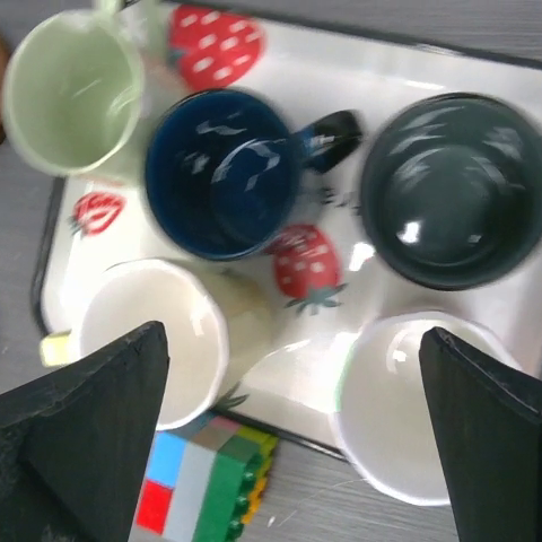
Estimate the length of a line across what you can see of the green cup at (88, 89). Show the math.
True span ≈ 10.1 cm
Opposite edges: (2, 89), (184, 89)
Span in pixels = 184 - 2 = 182 px
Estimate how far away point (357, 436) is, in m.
0.216
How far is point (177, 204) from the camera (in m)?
0.284
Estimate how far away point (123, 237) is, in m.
0.360
